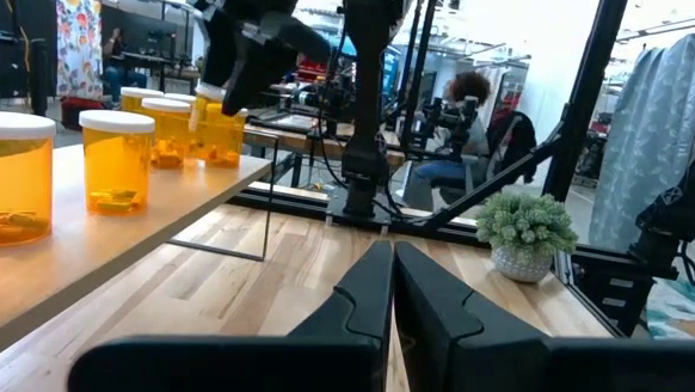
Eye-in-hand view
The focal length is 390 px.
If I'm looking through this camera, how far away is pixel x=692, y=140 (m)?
I'd estimate 2.101 m.

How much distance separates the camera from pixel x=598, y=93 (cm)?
Approximately 66.1 cm.

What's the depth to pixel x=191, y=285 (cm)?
About 47.7 cm from the camera.

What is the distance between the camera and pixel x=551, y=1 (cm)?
The depth is 416.0 cm.

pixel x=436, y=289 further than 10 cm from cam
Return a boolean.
False

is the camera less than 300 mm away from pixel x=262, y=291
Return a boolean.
False

